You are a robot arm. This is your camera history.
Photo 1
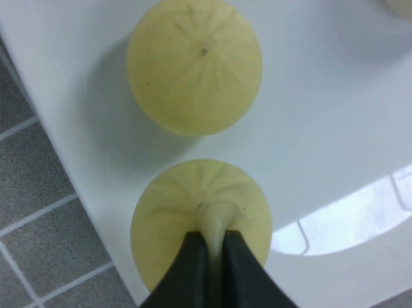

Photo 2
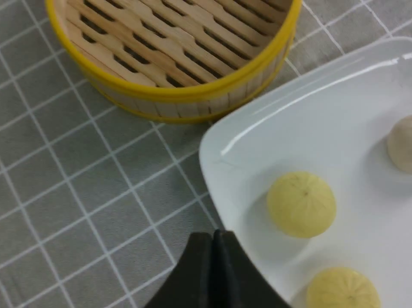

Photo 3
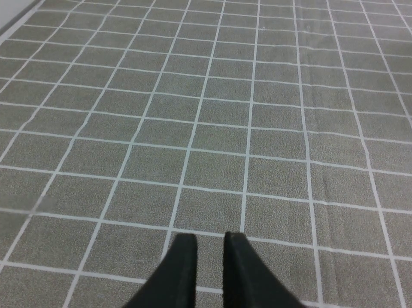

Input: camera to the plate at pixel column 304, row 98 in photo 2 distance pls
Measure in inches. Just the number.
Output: 14.5
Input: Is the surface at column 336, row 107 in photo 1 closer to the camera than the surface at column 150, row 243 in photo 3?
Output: Yes.
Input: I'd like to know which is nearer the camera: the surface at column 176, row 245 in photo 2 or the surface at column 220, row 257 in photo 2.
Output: surface at column 220, row 257 in photo 2
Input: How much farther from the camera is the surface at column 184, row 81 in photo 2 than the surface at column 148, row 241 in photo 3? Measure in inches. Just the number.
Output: 3.5
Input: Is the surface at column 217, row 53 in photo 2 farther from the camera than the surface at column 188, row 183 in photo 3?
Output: Yes.
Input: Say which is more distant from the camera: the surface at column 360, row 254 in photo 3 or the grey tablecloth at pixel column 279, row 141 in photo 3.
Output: grey tablecloth at pixel column 279, row 141 in photo 3
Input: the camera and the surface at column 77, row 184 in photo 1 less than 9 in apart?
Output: Yes.
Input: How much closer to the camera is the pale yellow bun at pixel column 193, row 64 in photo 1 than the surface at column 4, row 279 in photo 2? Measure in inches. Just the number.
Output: 8.2
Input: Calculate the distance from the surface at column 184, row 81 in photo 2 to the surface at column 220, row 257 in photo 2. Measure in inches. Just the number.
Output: 9.9
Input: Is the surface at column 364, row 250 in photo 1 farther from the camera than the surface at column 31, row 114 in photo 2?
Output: No.
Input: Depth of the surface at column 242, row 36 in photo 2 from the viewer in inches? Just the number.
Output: 13.5
